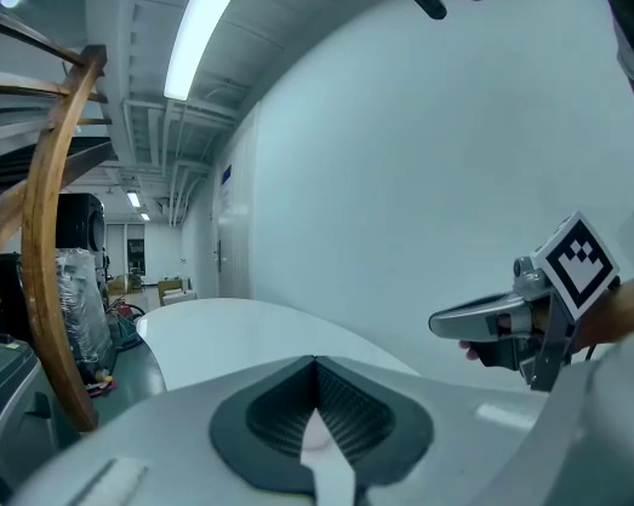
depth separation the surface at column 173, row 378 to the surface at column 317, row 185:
40.6 centimetres
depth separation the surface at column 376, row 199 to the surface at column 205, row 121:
81.3 centimetres
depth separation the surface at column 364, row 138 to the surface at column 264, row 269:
43.6 centimetres
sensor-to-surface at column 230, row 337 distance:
48.4 centimetres
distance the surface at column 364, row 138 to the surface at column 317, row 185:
23.7 centimetres
